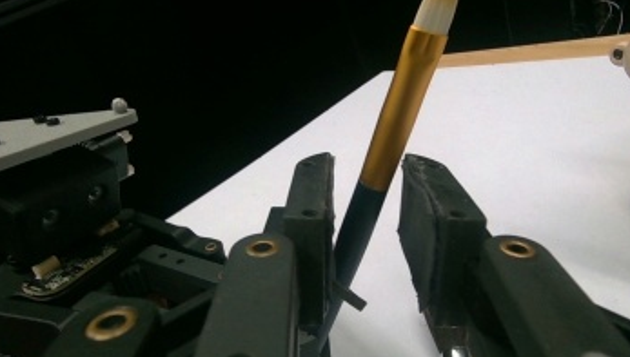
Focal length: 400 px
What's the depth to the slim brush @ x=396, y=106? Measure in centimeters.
I'd say 8 centimeters.

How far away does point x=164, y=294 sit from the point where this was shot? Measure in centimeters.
I'd say 17 centimeters.

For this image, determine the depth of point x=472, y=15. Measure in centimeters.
Roughly 132 centimeters from the viewpoint.

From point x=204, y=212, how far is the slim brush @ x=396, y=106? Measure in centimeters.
About 41 centimeters.

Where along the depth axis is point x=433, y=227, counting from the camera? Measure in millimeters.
It's roughly 78 millimeters from the lens.

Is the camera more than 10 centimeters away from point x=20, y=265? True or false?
true

